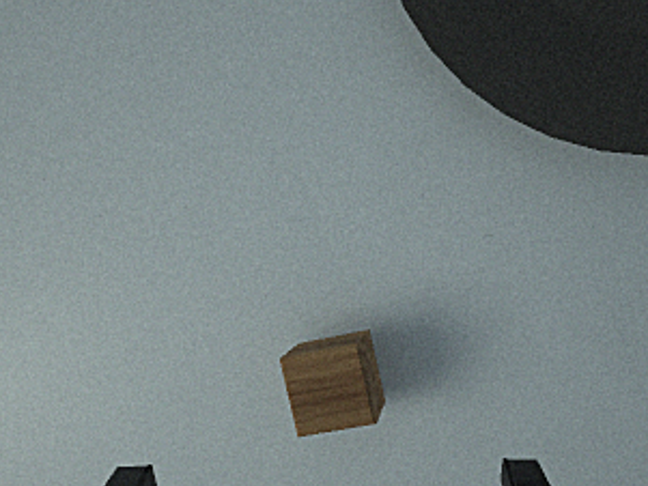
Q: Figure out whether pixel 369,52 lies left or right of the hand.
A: Right.
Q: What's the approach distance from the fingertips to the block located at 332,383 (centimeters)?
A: ~7.6 centimeters.
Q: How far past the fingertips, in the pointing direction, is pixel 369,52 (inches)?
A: ~5.8 inches.
